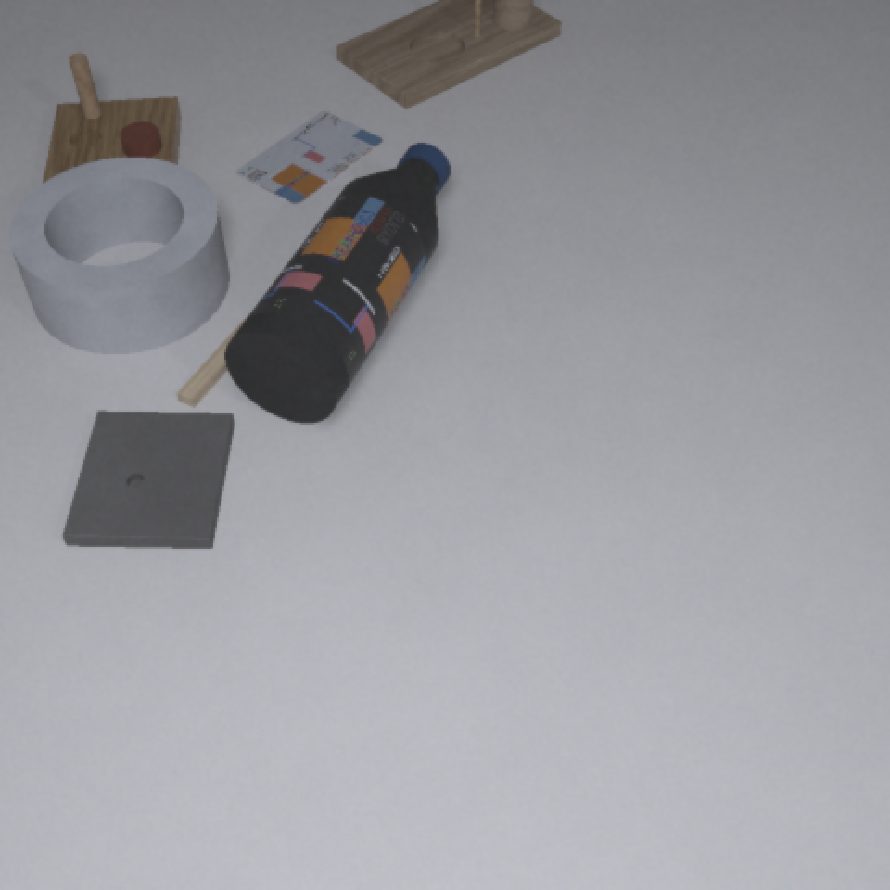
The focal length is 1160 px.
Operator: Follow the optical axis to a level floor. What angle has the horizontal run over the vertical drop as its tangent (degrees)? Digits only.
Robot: 40
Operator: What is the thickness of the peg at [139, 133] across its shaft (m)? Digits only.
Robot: 0.025
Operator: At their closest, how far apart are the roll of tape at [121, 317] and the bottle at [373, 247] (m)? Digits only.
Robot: 0.043
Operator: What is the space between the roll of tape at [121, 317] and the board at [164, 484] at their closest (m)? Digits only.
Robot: 0.049
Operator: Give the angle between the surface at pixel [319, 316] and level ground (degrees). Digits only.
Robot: 25
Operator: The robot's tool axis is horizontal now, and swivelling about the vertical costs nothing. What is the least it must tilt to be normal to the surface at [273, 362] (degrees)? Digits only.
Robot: 0
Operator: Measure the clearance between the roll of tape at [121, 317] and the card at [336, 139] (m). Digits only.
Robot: 0.056
